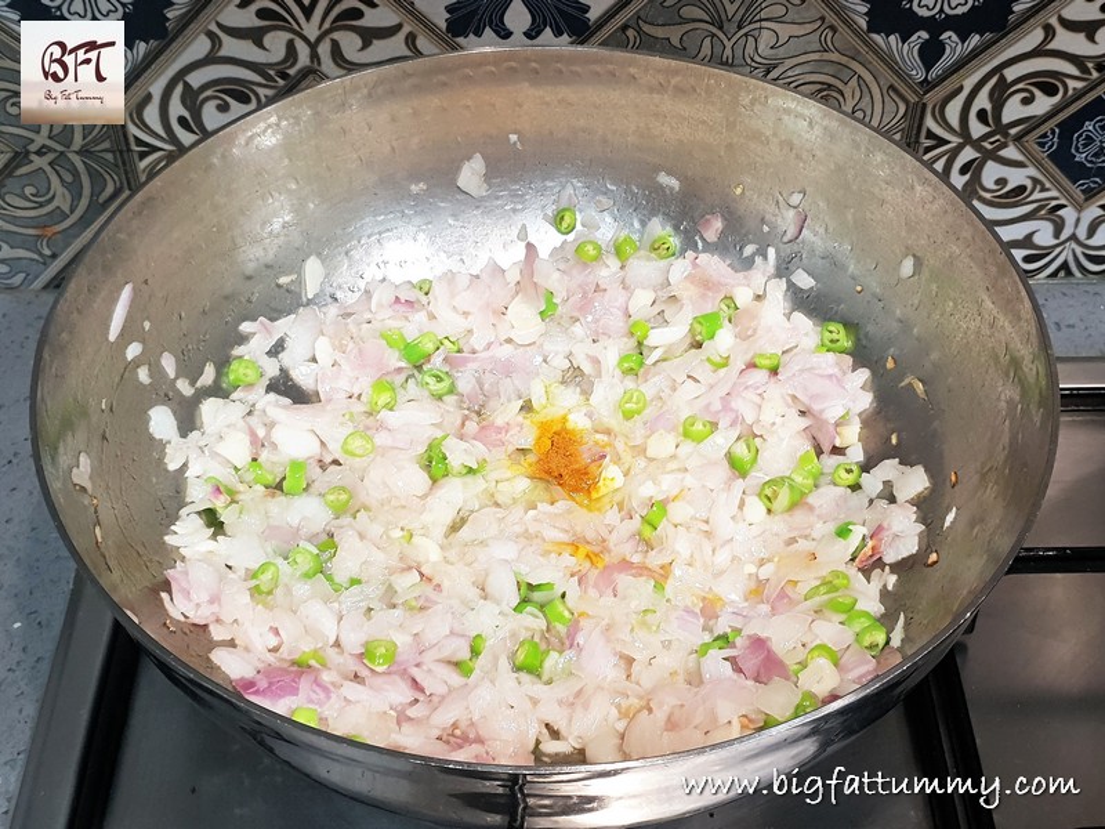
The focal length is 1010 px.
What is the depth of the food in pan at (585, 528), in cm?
33.6
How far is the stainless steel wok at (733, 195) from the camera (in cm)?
35.6
